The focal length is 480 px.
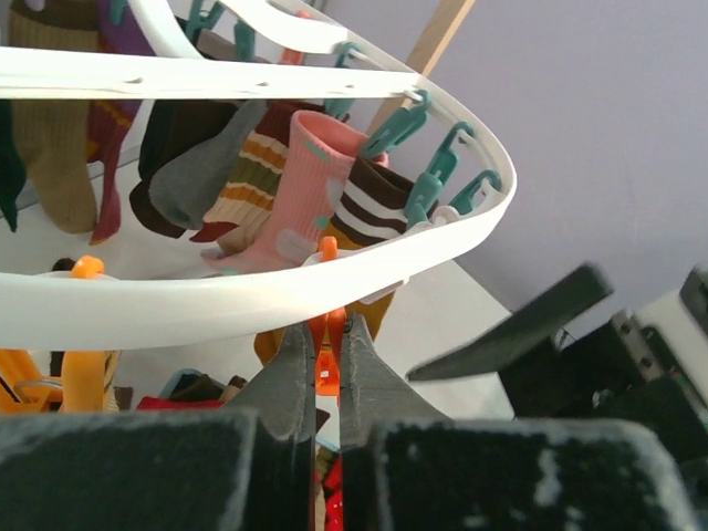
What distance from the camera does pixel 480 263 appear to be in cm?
92.8

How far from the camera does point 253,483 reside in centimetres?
3.8

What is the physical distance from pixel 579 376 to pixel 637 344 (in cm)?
3.6

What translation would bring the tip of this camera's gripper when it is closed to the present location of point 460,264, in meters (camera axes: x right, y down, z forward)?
(0.213, -0.019, 0.782)

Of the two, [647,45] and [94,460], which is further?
[647,45]

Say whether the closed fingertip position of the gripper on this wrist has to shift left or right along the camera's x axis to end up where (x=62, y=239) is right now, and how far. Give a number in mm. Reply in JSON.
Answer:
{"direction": "left", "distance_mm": 375}

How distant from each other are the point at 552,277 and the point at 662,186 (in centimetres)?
23.6

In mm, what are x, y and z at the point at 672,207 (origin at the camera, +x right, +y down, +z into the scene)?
(460, -84, 702)

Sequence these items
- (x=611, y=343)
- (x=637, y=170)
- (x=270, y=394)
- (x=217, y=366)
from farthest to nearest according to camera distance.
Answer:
(x=637, y=170)
(x=217, y=366)
(x=611, y=343)
(x=270, y=394)

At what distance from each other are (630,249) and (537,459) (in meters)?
0.85

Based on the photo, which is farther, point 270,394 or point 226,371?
point 226,371

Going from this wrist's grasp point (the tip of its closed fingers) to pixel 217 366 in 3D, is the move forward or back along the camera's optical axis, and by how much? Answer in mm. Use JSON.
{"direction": "forward", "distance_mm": 443}

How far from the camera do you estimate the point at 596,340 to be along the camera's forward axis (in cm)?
27.0

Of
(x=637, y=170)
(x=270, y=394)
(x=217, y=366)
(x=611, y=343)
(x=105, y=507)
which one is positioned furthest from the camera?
(x=637, y=170)

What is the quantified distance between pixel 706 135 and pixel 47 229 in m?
0.87

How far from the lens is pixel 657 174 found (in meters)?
0.69

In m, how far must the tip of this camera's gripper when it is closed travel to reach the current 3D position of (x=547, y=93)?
0.69

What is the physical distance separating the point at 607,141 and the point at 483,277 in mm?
333

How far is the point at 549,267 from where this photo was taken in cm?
86.2

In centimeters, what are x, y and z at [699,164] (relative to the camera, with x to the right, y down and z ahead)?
(46.6, -13.7, 65.4)

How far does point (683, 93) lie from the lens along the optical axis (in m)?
0.62

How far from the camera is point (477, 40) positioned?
0.72 meters

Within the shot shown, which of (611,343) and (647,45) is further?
(647,45)

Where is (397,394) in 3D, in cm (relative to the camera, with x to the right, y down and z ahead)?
(0.8, 2.3, 8.6)

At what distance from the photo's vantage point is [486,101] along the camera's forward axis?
0.77 m

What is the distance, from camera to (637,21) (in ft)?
2.00

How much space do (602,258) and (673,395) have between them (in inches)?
25.12
